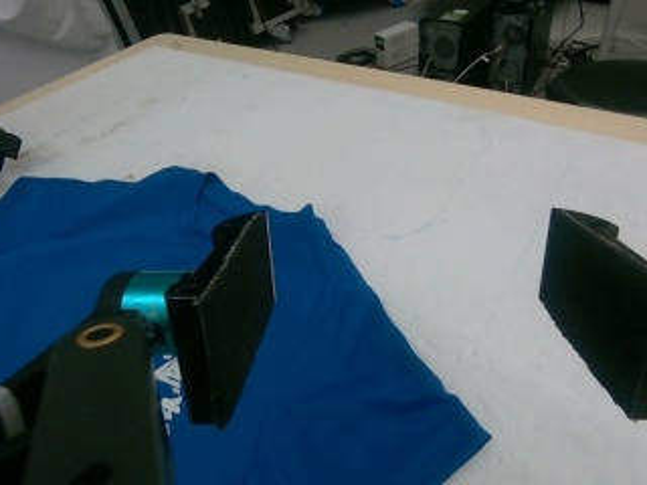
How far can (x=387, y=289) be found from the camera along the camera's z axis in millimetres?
293

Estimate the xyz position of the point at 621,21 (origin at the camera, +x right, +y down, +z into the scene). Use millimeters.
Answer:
(987, -735, 1361)

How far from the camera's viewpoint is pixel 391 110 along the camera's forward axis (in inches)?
18.16

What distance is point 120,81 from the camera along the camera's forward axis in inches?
25.35

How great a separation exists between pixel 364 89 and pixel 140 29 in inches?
72.18

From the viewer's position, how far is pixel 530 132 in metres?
0.391

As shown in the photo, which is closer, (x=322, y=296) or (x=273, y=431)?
(x=273, y=431)

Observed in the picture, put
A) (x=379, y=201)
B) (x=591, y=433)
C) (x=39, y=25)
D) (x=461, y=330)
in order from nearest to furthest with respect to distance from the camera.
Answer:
(x=591, y=433) < (x=461, y=330) < (x=379, y=201) < (x=39, y=25)

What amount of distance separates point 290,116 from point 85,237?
235 mm

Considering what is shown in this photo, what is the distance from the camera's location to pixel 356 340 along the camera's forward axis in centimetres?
26.2

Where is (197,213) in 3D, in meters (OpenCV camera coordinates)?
(-0.106, -0.025, 0.385)

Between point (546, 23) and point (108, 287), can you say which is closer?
point (108, 287)

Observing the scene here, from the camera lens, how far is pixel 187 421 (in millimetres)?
250

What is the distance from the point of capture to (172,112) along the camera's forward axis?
545 millimetres

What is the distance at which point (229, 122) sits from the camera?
50.1 cm

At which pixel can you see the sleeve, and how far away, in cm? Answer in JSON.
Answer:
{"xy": [371, 384], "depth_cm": 24.1}

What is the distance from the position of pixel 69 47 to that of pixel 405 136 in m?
1.882

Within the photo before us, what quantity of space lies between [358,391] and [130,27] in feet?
6.953
